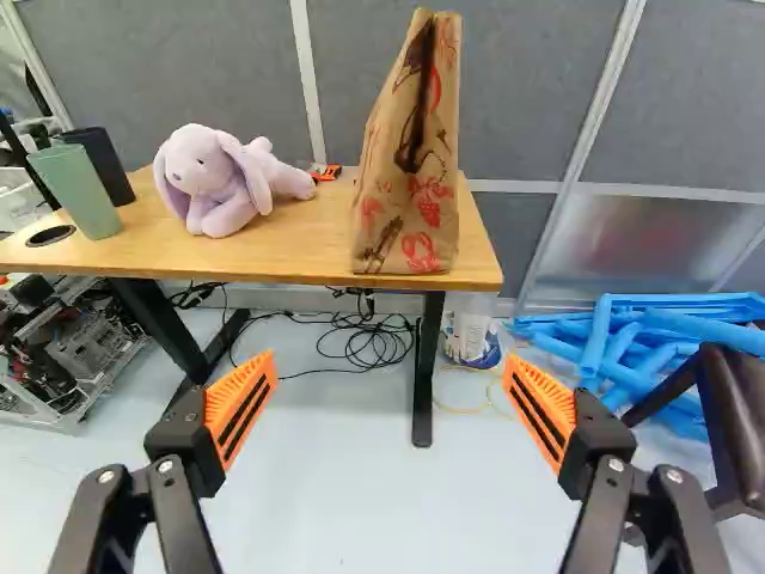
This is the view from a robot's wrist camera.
**what length is the lilac plush rabbit
I need it in centimeters. Format: JSON**
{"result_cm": 25.4}

**How far from the camera would you say the green cup at pixel (75, 188) is? I need it in centimeters. Format: JSON**
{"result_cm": 51.4}

**Which is closer to the camera if you compare the brown paper bag and the dark cup at pixel (109, 154)? Format: JSON**
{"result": "brown paper bag"}

